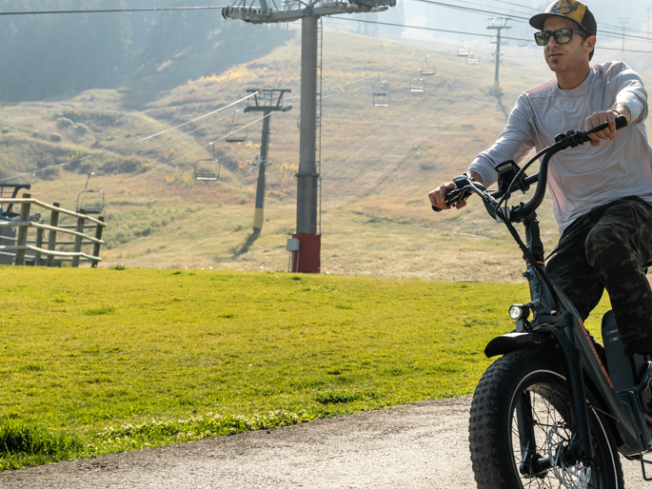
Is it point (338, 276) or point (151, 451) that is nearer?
point (151, 451)

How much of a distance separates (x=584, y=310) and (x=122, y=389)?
469 centimetres

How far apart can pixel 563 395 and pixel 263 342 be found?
22.0 ft

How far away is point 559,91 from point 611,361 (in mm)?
1368

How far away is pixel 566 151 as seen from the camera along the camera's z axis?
4.12m

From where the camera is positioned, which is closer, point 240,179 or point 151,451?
point 151,451

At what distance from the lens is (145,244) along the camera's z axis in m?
54.2

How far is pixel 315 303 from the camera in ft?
45.3

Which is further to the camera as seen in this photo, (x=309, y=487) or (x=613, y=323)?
(x=309, y=487)

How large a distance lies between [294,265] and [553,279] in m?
23.9

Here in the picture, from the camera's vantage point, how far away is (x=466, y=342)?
34.7 ft

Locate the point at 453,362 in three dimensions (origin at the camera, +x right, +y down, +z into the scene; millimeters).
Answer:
(1317, 1225, 9128)

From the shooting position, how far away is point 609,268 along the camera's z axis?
3701 millimetres

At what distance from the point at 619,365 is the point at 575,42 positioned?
5.05ft

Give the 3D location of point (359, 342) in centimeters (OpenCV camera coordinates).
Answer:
(39, 112, 1025)

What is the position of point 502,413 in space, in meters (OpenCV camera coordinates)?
(0.64, 0.62, 3.20)

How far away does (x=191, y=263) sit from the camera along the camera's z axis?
1783 inches

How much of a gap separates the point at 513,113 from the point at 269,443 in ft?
9.00

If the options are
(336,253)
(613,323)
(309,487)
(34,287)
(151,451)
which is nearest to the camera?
(613,323)

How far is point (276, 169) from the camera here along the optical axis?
7730 cm

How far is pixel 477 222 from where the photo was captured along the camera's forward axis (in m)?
53.0

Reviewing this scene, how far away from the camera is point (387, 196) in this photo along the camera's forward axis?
210ft

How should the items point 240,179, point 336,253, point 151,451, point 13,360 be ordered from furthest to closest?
point 240,179 → point 336,253 → point 13,360 → point 151,451
